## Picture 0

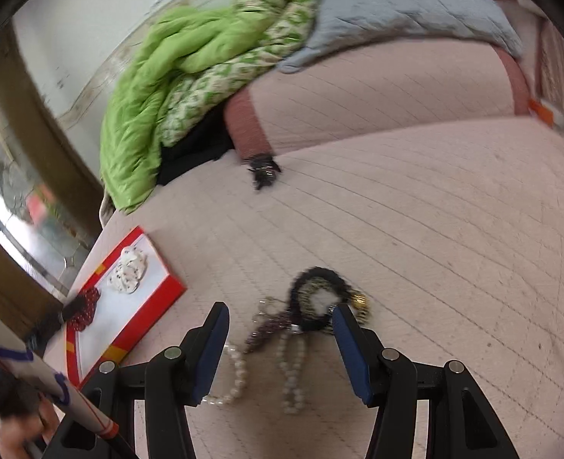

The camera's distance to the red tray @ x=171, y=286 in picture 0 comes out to 26.4 cm.
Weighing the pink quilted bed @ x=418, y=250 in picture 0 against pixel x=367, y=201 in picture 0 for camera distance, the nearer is the pink quilted bed @ x=418, y=250 in picture 0.
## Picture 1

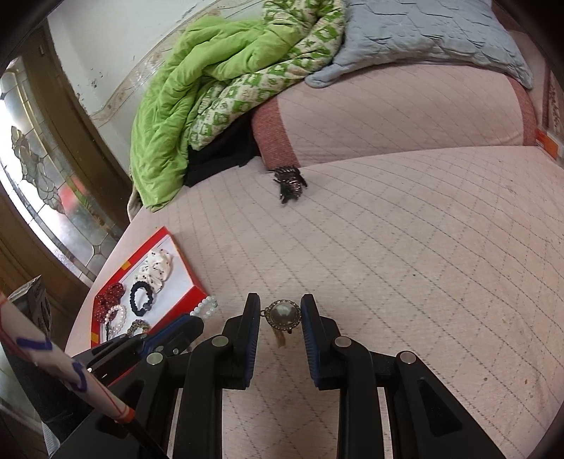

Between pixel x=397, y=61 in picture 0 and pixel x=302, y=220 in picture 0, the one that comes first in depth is pixel x=302, y=220 in picture 0.
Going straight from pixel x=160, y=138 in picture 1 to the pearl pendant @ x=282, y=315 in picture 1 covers 61.4 cm.
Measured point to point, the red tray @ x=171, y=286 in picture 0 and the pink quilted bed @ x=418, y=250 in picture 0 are 28.5 cm apart.
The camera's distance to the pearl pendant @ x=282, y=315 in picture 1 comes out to 12.1 cm.
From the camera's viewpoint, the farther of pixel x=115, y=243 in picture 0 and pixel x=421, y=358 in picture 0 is pixel x=115, y=243 in picture 0.
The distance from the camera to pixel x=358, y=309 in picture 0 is 18.4 cm.
